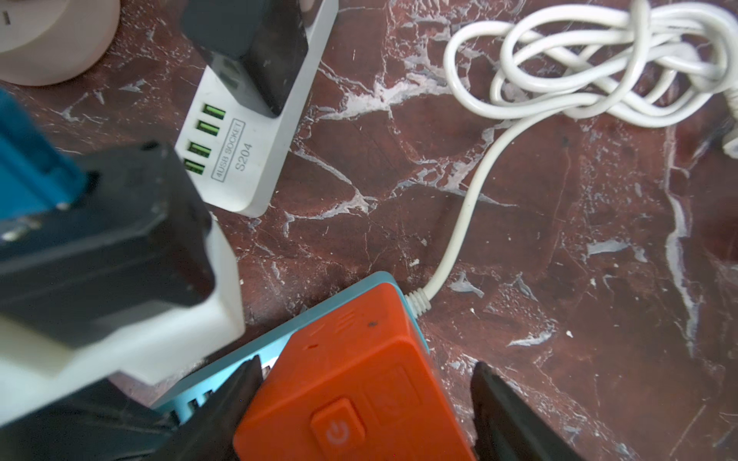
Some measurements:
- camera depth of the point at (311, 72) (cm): 17.6
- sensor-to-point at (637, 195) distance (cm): 19.9
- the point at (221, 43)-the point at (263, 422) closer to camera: point at (263, 422)
